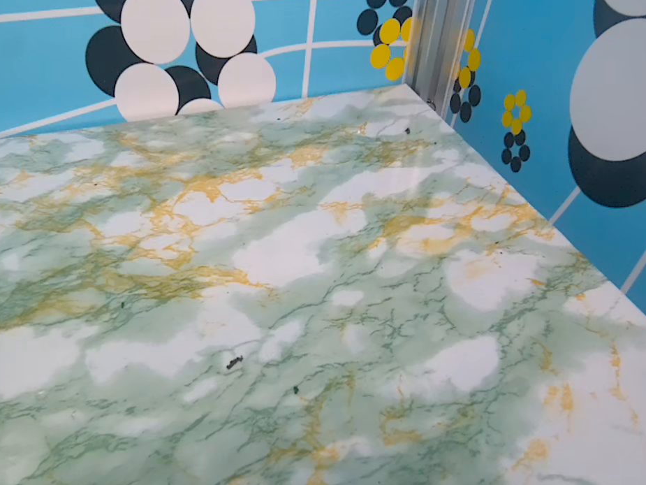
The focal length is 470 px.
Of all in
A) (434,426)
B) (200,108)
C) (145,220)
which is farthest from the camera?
(200,108)

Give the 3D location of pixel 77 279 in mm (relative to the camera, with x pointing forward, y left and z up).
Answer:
(250, 138, -20)

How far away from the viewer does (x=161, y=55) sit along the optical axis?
1.343 feet

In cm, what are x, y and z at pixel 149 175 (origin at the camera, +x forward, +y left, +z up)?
(32.9, 12.4, 4.4)

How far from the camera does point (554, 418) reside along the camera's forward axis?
208 millimetres

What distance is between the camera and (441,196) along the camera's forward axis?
328mm

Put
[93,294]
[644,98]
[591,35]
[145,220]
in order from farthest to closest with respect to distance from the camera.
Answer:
1. [591,35]
2. [644,98]
3. [145,220]
4. [93,294]

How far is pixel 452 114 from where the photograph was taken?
49.7 centimetres

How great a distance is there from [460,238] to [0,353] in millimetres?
259

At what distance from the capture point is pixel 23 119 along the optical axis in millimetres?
394

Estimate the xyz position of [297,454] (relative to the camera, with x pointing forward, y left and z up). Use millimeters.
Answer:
(186, 10, -82)

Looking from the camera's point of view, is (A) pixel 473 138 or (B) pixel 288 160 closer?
(B) pixel 288 160

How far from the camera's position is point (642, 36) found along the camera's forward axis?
31.5 cm

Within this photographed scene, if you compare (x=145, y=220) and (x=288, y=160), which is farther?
(x=288, y=160)

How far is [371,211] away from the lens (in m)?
0.312

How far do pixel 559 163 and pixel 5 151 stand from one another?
419 millimetres

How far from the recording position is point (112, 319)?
23.0cm

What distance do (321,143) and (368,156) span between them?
3.8 cm

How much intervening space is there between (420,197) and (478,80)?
0.601 feet

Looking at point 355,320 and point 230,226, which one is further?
point 230,226

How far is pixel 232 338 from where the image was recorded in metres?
0.228

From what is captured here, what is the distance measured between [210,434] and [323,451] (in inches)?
1.89

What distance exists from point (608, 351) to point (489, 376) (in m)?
0.063
